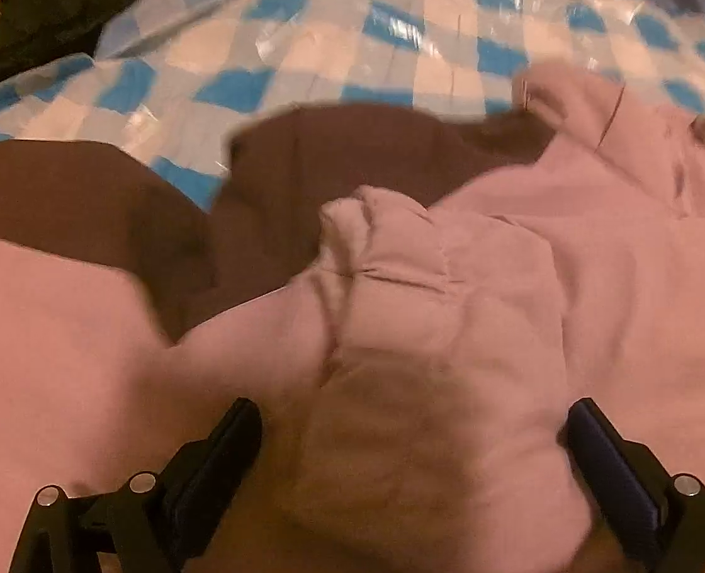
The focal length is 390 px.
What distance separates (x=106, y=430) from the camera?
108mm

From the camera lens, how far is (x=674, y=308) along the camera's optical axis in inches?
4.54

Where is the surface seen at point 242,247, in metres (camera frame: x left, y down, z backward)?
(0.042, -0.014, -0.141)

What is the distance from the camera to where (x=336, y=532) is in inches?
3.54

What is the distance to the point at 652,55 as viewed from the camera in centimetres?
27.7

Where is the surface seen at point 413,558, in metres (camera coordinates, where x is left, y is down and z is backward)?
(-0.013, 0.071, -0.083)

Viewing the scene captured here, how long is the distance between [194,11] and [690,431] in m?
0.488

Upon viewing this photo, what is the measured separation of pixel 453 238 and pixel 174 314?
0.105 m

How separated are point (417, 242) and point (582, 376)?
2.79 inches

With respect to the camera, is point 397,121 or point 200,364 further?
point 397,121

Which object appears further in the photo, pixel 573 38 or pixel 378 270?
pixel 573 38

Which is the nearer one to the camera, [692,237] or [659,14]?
[692,237]

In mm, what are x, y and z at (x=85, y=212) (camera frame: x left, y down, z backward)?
(120, -33, -141)

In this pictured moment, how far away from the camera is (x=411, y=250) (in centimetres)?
12.2

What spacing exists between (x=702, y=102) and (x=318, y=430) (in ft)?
1.544

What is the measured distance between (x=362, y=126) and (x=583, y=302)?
11.8 centimetres

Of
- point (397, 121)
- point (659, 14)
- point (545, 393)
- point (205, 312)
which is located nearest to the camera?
point (545, 393)

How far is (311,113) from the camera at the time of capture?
0.544ft

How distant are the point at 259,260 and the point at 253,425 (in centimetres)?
6.0

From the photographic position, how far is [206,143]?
0.762 feet

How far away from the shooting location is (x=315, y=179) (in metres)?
0.151

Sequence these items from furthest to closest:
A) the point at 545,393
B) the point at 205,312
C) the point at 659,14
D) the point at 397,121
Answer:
1. the point at 659,14
2. the point at 397,121
3. the point at 205,312
4. the point at 545,393

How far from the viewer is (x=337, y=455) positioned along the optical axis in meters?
0.100
